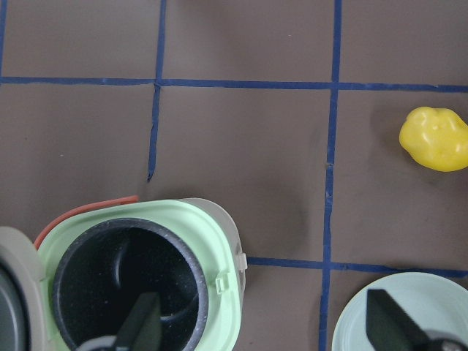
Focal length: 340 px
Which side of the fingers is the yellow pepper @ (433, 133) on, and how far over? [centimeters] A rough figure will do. right: 22
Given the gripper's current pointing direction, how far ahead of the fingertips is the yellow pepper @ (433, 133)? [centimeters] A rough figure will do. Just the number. 24
